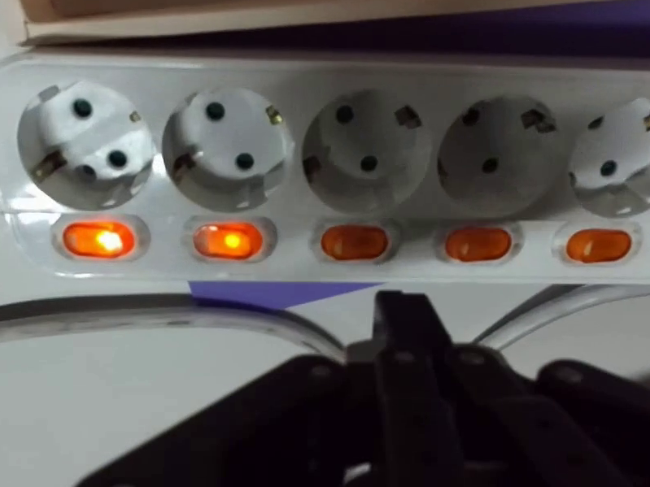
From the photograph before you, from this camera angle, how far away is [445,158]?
20.2cm

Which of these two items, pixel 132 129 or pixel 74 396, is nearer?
pixel 132 129

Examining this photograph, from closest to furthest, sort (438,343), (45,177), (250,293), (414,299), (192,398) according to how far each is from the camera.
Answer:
(438,343), (414,299), (45,177), (250,293), (192,398)

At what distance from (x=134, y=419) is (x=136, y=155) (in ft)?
0.440

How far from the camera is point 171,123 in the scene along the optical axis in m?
0.181

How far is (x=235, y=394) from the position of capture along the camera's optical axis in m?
0.111

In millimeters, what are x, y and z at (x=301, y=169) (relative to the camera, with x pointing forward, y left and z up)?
(185, 7, 23)

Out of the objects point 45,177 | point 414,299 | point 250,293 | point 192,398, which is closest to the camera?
point 414,299

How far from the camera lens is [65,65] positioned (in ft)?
0.546

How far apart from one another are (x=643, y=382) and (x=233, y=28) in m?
0.244

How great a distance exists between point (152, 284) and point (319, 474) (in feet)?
0.467

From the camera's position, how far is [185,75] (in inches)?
6.72

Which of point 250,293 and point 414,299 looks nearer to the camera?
point 414,299

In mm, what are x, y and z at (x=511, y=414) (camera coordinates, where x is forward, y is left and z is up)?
(101, -31, -29)

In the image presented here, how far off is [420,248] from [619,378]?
8.8 cm

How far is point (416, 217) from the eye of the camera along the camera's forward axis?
0.197m

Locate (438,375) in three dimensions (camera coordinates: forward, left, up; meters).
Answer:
(0.126, -0.024, -0.028)

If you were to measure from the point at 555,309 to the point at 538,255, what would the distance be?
0.177 feet

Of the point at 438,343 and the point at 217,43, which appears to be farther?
the point at 217,43

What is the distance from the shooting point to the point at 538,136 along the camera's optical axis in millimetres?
199

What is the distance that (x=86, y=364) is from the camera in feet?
0.829

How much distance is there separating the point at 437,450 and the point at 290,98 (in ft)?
0.381

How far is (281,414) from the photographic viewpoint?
10.5 centimetres
